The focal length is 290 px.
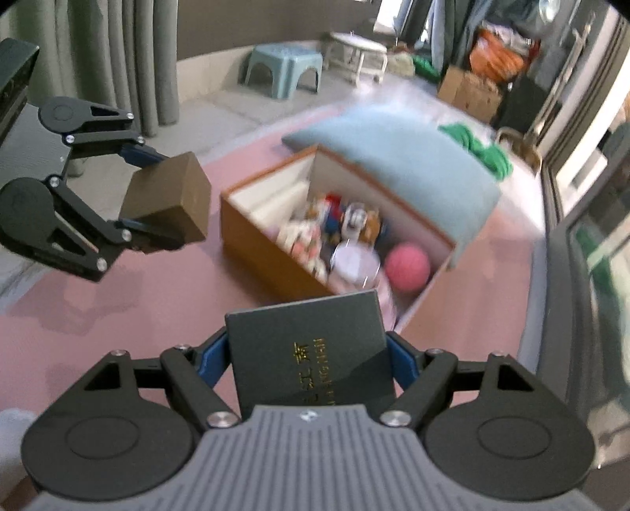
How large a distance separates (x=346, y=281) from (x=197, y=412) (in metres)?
0.351

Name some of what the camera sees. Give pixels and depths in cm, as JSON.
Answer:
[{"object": "open box", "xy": [267, 259], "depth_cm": 37.0}, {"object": "pink ball", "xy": [407, 265], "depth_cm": 42.6}, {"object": "dark gray booklet", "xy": [306, 350], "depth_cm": 11.3}, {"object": "light blue cushion", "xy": [398, 160], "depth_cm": 48.3}, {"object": "pink mat", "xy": [165, 307], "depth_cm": 37.3}]

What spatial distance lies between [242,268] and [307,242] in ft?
0.361

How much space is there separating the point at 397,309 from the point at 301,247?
177 mm

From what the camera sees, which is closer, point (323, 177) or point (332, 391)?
point (332, 391)

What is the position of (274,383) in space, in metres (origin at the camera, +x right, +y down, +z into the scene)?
(-0.018, 0.044, 0.109)

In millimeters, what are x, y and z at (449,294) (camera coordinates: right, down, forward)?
(235, 39, 495)

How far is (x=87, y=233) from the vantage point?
5.86 inches

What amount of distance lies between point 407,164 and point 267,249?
30.3 cm

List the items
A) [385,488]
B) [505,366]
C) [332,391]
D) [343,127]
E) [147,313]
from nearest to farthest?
[385,488]
[505,366]
[332,391]
[147,313]
[343,127]

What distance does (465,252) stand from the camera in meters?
0.561

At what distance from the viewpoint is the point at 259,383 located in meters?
0.108

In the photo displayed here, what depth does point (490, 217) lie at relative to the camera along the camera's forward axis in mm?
656

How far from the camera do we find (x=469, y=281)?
522mm

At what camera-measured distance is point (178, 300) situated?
381mm

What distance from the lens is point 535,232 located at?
70.1 cm

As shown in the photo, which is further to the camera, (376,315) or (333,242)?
(333,242)

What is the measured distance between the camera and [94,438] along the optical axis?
41mm
